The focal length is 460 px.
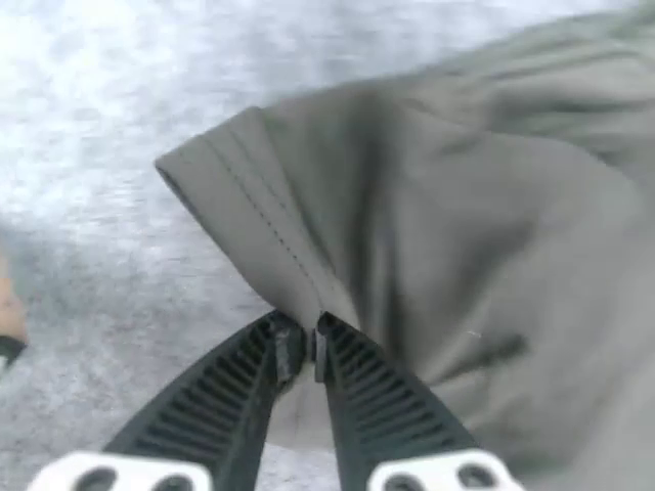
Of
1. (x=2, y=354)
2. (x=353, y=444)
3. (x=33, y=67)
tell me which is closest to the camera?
(x=353, y=444)

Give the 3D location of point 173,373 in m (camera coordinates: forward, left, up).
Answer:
(0.178, 0.063, -0.049)

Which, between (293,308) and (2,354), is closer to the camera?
(293,308)

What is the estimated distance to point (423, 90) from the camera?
13.5 centimetres

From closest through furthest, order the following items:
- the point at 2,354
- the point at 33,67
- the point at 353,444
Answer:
the point at 353,444 < the point at 33,67 < the point at 2,354

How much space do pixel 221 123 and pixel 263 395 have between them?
0.08 meters

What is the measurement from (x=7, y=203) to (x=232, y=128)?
0.08m

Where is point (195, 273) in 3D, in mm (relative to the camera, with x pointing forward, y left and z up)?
(162, 50, -10)

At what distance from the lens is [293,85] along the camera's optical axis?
0.14 m

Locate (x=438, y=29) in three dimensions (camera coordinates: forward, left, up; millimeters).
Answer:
(136, -30, 64)

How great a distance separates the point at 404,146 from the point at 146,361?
0.405 feet

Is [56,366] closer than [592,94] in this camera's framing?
No

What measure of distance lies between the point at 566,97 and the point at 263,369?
0.12 m

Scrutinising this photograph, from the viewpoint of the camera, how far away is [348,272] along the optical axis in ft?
0.51

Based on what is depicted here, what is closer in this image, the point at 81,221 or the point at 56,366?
the point at 81,221

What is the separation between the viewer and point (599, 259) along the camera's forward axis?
0.508 feet

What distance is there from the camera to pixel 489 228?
0.15 meters

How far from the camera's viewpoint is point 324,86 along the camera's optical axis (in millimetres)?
140

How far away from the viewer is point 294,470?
0.20 m

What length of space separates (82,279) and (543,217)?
0.15 metres

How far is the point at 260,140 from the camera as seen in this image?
13.6cm

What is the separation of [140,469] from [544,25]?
150 millimetres

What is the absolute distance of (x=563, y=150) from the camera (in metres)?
0.14
